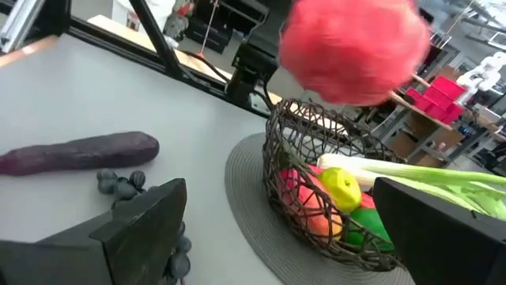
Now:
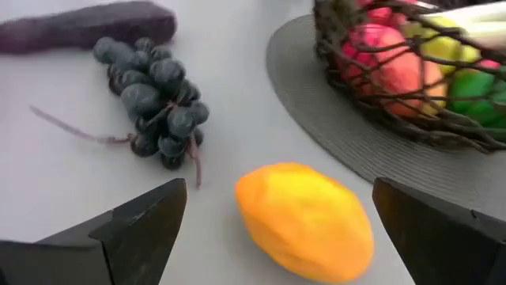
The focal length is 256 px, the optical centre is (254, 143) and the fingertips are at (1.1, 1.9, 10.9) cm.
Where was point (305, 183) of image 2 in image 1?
out of view
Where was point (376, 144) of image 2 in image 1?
[301, 260]
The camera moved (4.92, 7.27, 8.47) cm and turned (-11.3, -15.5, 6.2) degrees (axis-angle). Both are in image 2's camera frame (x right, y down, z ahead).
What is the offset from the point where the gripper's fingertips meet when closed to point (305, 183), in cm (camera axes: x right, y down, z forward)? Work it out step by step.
Match in image 1: out of view, so can't triangulate
Depth: about 12.8 cm
Right of the camera = (x - centre x) * depth / focal length = (305 - 254) * 12.8 / 256 = 2.6 cm
Down from the camera = (y - centre y) * depth / focal length = (183 - 143) * 12.8 / 256 = 2.0 cm
Offset = (right, down, depth) - fingertips = (2.6, 2.0, 12.8) - (1.1, 1.9, 10.9) = (1.5, 0.1, 1.9) cm
Between the fingers? no
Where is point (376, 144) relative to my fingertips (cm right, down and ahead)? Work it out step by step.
Match in image 1: (301, 260)
Lens distortion: small
With the camera's turn undone = (301, 260) rotated by (11.3, 15.5, -6.2) degrees = (383, 202)
Parallax in y = 202 - 144 = 58 px
Pixels from centre = 202 - 143 = 59 px
Depth = (focal length * move down - pixels from centre * move ahead) / parallax = (256 * 7.27 - 59 * 8.47) / 58 = (1861.12 - 499.73) / 58 = 1361.39 / 58 = 23.5 cm
Right of the camera = (x - centre x) * depth / focal length = (376 - 254) * 23.5 / 256 = 11.2 cm
Down from the camera = (y - centre y) * depth / focal length = (144 - 143) * 23.5 / 256 = 0.1 cm
Offset = (right, down, depth) - fingertips = (11.2, 0.1, 23.5) - (1.1, 1.9, 10.9) = (10.1, -1.8, 12.6) cm
Between the fingers? no
